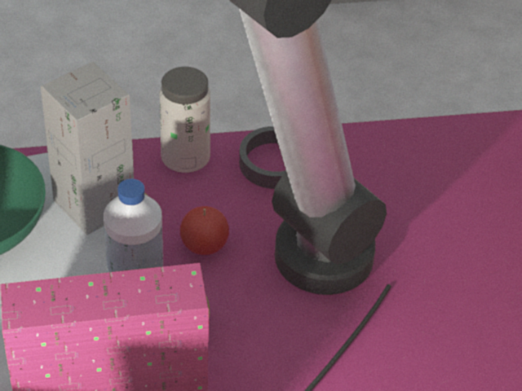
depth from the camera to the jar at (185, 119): 1.70 meters
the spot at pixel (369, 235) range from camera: 1.62 meters
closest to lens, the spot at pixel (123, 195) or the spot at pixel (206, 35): the spot at pixel (123, 195)
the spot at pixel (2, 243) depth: 1.61 meters
